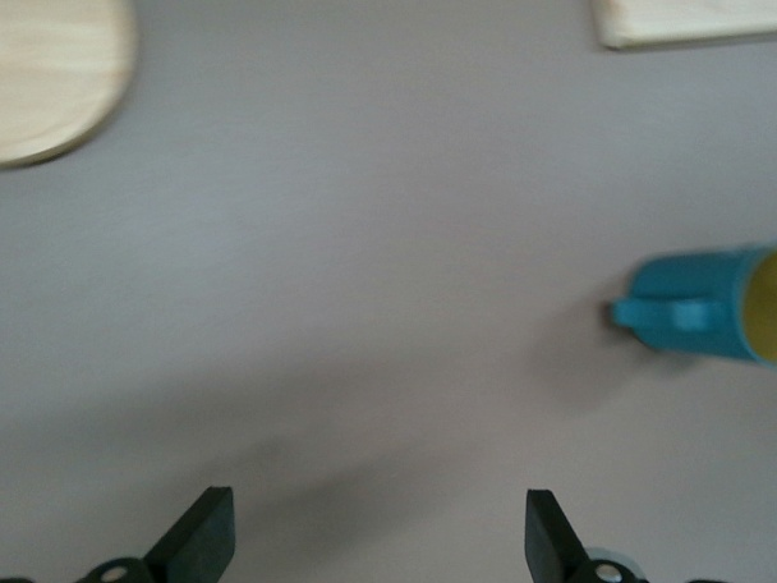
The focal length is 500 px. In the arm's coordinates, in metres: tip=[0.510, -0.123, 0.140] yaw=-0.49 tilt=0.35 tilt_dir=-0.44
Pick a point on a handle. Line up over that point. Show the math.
Handle: at (688, 313)
Going straight down, the gripper lands at: (315, 402)
Offset right in the image ≈ 0.219 m
Offset up in the image ≈ 0.048 m
Image right, in the arm's axes = (cos(yaw), sin(yaw)) = (cos(-0.49), sin(-0.49)) = (0.882, -0.471)
Image up, in the arm's axes = (-sin(yaw), cos(yaw)) = (0.471, 0.882)
Move = offset right × image right + offset up × image up = 0.219 × (0.882, -0.471) + 0.048 × (0.471, 0.882) = (0.216, -0.061) m
New position = tip + move = (0.510, -0.123) + (0.216, -0.061) = (0.726, -0.184) m
Length of the move = √(0.216² + (-0.061)²) = 0.224 m
Already lined up (within 0.02 m)? 0.224 ≥ 0.02, so no
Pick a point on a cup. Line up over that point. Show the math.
Cup: at (739, 303)
Going straight down, the gripper lands at: (315, 402)
Offset right in the image ≈ 0.240 m
Offset up in the image ≈ 0.054 m
Image right, in the arm's axes = (cos(yaw), sin(yaw)) = (cos(-0.49), sin(-0.49)) = (0.882, -0.471)
Image up, in the arm's axes = (-sin(yaw), cos(yaw)) = (0.471, 0.882)
Move = offset right × image right + offset up × image up = 0.240 × (0.882, -0.471) + 0.054 × (0.471, 0.882) = (0.237, -0.065) m
New position = tip + move = (0.510, -0.123) + (0.237, -0.065) = (0.747, -0.188) m
Length of the move = √(0.237² + (-0.065)²) = 0.246 m
Already lined up (within 0.02 m)? 0.246 ≥ 0.02, so no
